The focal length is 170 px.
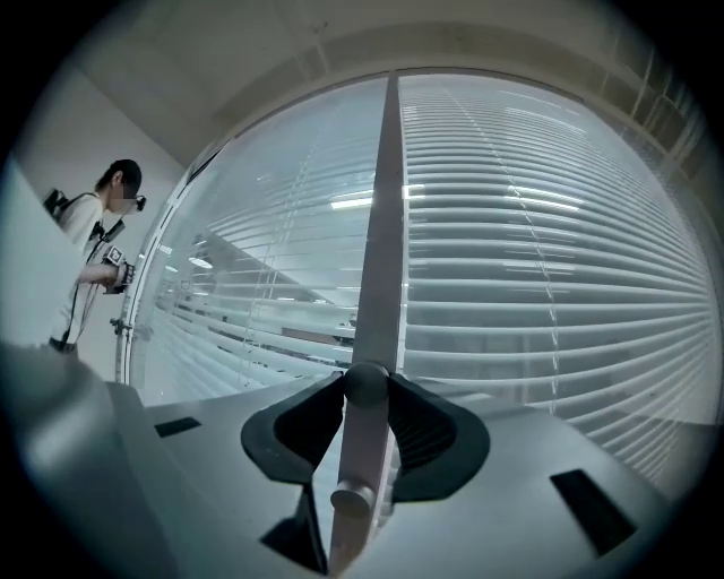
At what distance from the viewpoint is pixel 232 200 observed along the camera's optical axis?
1.079 ft

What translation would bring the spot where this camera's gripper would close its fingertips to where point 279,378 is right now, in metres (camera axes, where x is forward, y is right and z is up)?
(0.052, -0.081, -0.044)

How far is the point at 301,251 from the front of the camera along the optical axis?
20.3 centimetres

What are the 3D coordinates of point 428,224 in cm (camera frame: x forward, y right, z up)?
(16.3, 6.7, 6.4)

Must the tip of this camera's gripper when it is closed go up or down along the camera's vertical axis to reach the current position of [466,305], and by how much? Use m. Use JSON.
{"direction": "up", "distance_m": 0.037}

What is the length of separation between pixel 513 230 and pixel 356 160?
0.237 metres

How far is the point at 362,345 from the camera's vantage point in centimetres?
12.6

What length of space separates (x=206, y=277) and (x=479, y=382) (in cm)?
43.5

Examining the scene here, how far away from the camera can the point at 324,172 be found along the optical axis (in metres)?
0.246

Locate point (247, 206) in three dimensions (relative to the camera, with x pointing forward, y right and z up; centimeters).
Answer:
(28.9, -23.5, 16.5)

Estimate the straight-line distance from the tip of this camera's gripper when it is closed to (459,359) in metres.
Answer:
0.083

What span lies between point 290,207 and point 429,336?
10.16 inches

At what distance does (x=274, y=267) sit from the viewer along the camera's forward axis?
213 mm

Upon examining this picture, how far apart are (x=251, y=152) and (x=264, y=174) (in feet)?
0.926

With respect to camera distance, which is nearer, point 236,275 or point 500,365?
point 500,365

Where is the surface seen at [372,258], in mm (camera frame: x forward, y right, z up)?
(148, 9, 25)

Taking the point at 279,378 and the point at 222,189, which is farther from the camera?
the point at 222,189

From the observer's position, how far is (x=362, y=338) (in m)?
0.127

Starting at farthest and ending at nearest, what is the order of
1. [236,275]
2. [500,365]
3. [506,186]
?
[236,275] > [506,186] > [500,365]

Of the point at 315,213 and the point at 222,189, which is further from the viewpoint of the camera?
the point at 222,189

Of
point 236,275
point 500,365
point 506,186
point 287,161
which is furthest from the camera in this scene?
point 287,161

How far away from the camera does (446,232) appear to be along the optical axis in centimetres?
15.6

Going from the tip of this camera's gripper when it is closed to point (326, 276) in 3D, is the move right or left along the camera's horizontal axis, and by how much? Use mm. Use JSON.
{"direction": "left", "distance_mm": 33}

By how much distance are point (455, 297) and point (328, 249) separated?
141 millimetres

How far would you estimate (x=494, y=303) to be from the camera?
0.122 meters

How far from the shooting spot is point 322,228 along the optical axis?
20.3 centimetres

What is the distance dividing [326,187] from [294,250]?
0.110 meters
